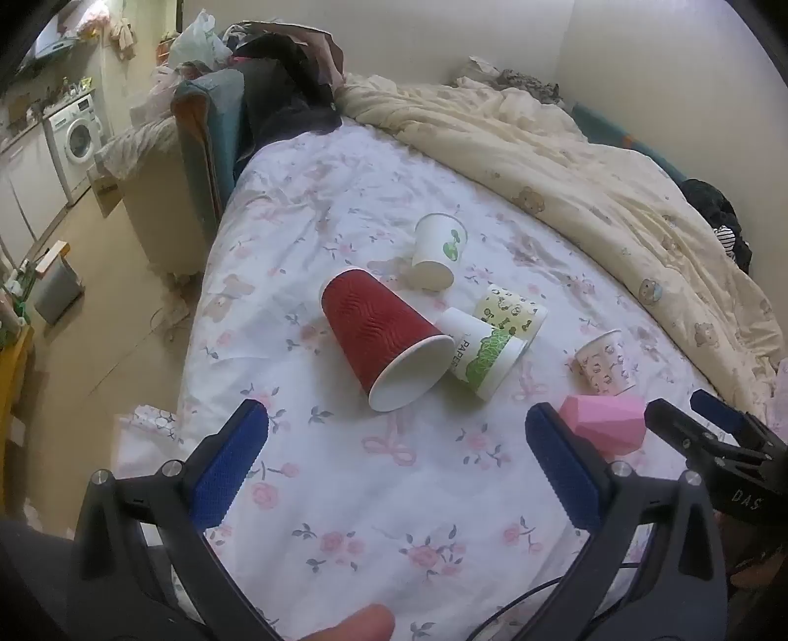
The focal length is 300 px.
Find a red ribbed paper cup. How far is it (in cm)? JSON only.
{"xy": [398, 354], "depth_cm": 21.1}
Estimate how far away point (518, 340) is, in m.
0.254
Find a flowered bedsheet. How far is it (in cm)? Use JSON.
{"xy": [428, 510], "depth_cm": 20.8}
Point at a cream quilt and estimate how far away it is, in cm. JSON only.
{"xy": [608, 198], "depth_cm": 53.6}
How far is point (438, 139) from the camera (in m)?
0.585
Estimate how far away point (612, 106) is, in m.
0.931
